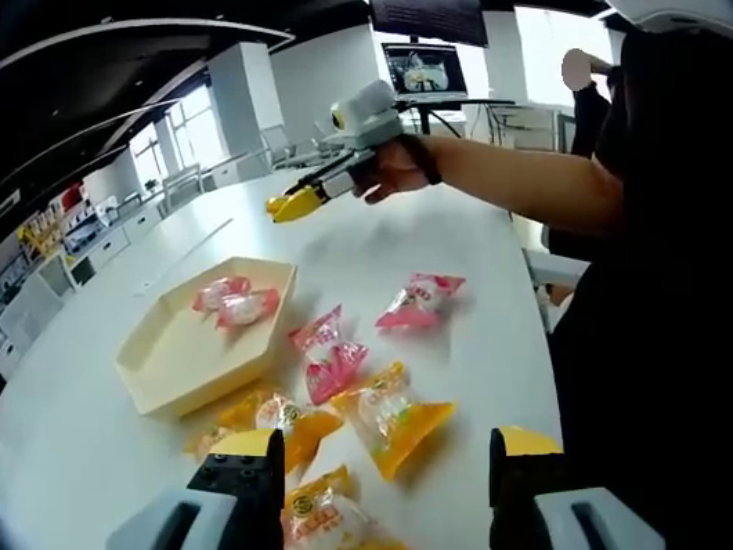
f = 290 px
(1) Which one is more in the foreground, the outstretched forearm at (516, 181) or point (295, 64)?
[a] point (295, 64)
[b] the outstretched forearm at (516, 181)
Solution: b
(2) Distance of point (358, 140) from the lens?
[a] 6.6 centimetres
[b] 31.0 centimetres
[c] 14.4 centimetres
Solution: b
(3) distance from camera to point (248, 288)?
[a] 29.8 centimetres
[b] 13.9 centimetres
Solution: a
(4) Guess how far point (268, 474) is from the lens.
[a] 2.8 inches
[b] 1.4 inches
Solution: a
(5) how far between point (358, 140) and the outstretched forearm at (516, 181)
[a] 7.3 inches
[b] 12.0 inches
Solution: a
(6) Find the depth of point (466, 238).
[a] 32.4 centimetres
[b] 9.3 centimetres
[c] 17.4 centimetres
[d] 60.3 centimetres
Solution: a
